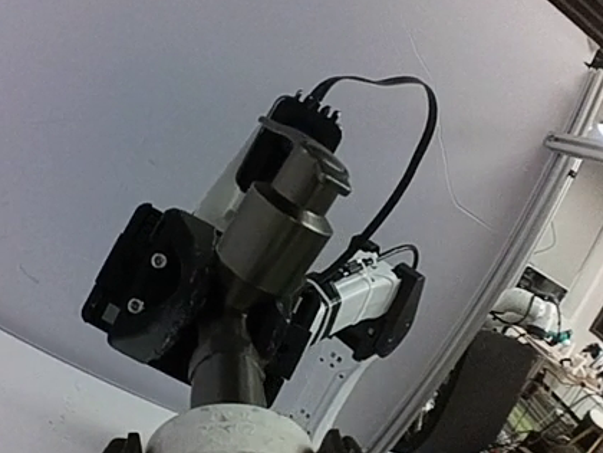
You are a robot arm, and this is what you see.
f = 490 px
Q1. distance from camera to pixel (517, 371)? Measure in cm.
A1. 161.7 centimetres.

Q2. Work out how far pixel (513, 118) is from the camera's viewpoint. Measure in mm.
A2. 790 millimetres.

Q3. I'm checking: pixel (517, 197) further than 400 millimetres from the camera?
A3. Yep.

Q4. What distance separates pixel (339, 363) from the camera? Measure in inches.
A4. 22.8 inches.

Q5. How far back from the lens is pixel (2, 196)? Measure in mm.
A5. 703 millimetres.

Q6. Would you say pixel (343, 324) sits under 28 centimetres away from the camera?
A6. Nope.

